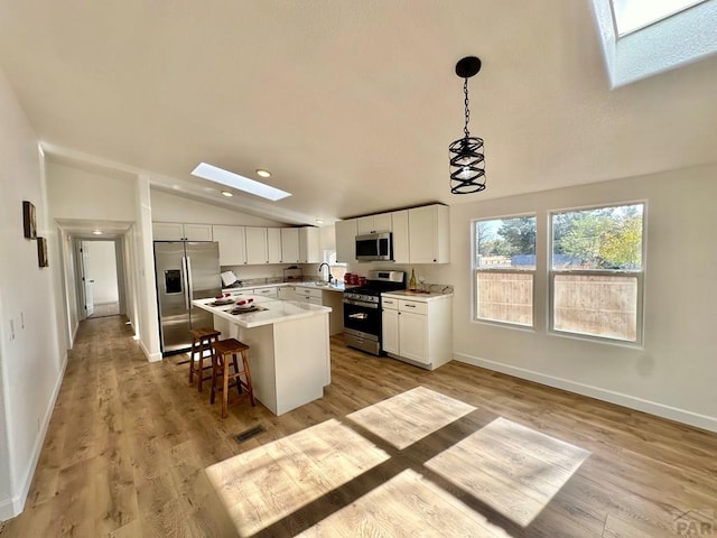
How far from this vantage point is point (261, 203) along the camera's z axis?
538 cm

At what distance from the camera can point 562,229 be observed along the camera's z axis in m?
3.22

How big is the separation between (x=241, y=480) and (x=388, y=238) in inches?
131

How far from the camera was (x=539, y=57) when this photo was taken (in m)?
1.68

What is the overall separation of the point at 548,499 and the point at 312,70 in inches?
118

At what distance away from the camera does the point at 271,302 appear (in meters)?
3.80

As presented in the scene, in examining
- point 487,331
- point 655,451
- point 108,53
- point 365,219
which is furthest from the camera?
point 365,219

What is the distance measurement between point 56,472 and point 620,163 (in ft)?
16.0

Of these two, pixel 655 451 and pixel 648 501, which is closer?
pixel 648 501

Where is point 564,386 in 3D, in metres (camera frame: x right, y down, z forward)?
(2.16, 1.23, 3.24)

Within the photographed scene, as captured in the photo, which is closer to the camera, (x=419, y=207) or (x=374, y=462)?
(x=374, y=462)

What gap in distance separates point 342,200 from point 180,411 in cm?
319

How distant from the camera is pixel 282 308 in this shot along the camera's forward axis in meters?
3.31

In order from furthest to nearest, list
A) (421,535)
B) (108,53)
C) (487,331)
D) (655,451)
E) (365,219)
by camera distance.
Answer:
(365,219), (487,331), (655,451), (108,53), (421,535)

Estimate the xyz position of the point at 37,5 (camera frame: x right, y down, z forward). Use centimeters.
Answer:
(-164, -135, 158)

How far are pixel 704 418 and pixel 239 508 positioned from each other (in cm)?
357

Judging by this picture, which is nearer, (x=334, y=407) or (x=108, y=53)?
(x=108, y=53)

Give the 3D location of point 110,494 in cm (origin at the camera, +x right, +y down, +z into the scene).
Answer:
(-157, 143, 195)

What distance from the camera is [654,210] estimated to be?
8.64 feet

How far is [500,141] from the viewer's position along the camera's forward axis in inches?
98.3

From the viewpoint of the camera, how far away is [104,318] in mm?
7809

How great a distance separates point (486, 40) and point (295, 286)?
5.16 m

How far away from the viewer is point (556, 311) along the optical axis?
3307mm
